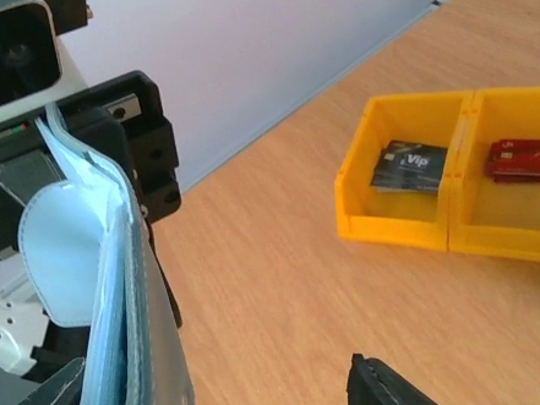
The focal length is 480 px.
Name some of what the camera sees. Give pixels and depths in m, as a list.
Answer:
- red card [538,159]: 0.544 m
- dark card [409,164]: 0.588 m
- card holder [105,327]: 0.083 m

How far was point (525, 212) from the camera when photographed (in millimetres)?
524

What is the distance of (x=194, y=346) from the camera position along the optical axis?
583mm

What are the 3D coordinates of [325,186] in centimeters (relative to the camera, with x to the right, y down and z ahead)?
(7.3, -2.1, 65.9)

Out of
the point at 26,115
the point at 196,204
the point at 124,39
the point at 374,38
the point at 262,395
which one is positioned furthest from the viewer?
the point at 374,38

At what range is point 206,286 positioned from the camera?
63.3 centimetres

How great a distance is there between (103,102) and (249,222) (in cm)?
48.1

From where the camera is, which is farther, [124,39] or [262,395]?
[124,39]

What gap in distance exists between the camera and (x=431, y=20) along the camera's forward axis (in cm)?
78.4

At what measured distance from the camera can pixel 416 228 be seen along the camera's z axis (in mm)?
515

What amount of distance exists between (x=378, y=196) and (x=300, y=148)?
164mm

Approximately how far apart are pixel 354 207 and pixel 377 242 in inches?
1.95

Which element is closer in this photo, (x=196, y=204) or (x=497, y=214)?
(x=497, y=214)

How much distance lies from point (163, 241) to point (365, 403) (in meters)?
0.657

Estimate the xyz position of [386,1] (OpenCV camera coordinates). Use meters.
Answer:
(0.194, -0.338, 0.836)

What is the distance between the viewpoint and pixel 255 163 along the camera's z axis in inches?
29.29

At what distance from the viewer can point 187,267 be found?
2.187ft

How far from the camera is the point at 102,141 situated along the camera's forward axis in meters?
0.178
